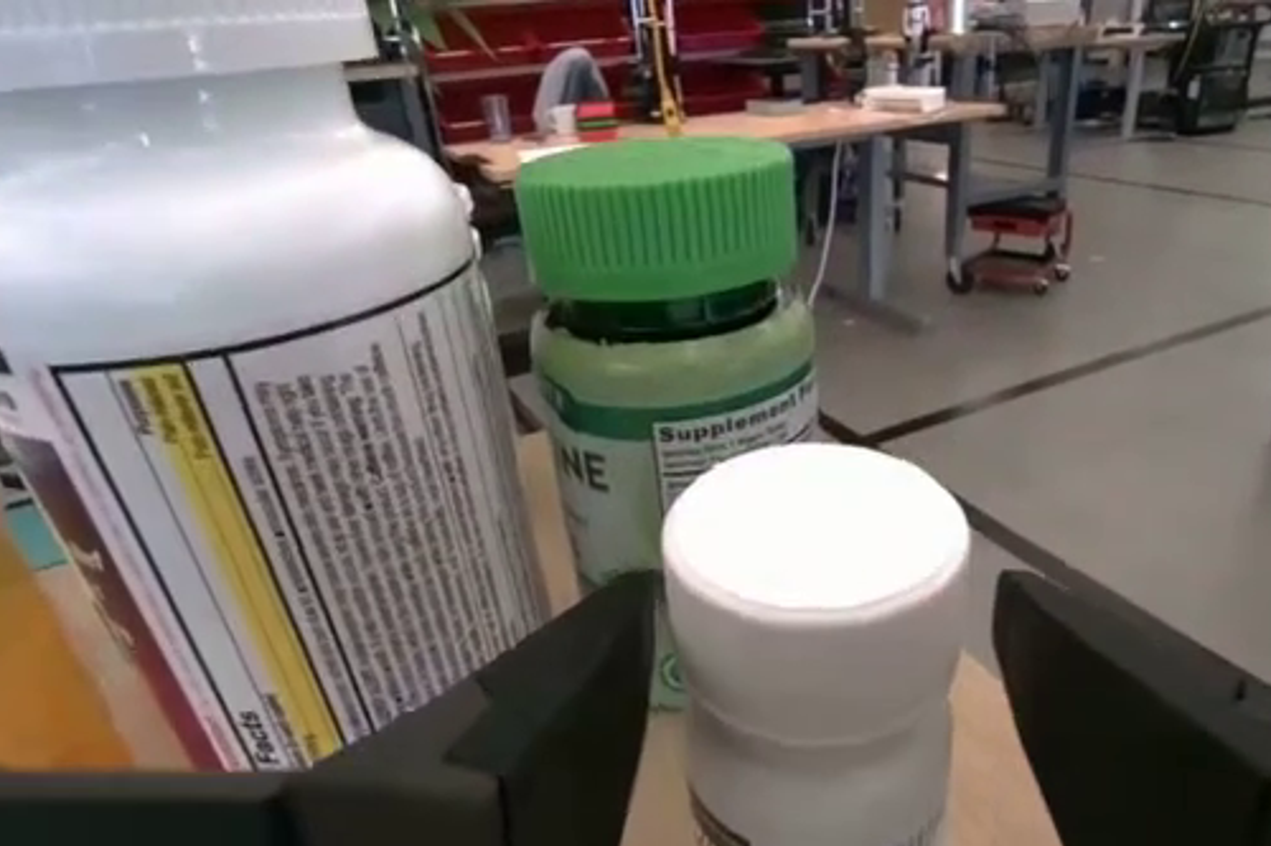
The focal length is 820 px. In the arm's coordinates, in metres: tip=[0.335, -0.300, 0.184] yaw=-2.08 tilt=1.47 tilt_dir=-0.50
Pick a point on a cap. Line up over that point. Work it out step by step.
Cap: at (657, 217)
Spot straight below the gripper: (822, 600)
Gap right in the image ~ -0.020 m
Gap up in the image ~ 0.024 m
Image right, in the arm's axes = (cos(yaw), sin(yaw)) = (cos(-2.08), sin(-2.08)) = (-0.487, -0.873)
Image up, in the arm's axes = (-sin(yaw), cos(yaw)) = (0.873, -0.487)
Move = gap right * image right + gap up * image up = -0.020 * (-0.487, -0.873) + 0.024 * (0.873, -0.487) = (0.031, 0.006) m
Target = tip + move = (0.335, -0.300) + (0.031, 0.006) = (0.366, -0.294) m
Length of the move = sqrt(0.031**2 + 0.006**2) = 0.032 m
Already lined up (within 0.02 m)? 0.032 >= 0.02, so no
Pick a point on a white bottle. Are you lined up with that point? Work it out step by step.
White bottle: at (817, 542)
Spot straight below the gripper: (822, 600)
Gap right in the image ~ -0.002 m
Gap up in the image ~ -0.017 m (measured parallel to the ground, though from here the point appears above the landing spot)
Image right, in the arm's axes = (cos(yaw), sin(yaw)) = (cos(-2.08), sin(-2.08)) = (-0.487, -0.873)
Image up, in the arm's axes = (-sin(yaw), cos(yaw)) = (0.873, -0.487)
Move = gap right * image right + gap up * image up = -0.002 * (-0.487, -0.873) + (-0.017) * (0.873, -0.487) = (-0.014, 0.010) m
Target = tip + move = (0.335, -0.300) + (-0.014, 0.010) = (0.321, -0.290) m
Length of the move = sqrt((-0.014)**2 + 0.010**2) = 0.017 m
Lined up (within 0.02 m)? 0.017 < 0.02, so yes
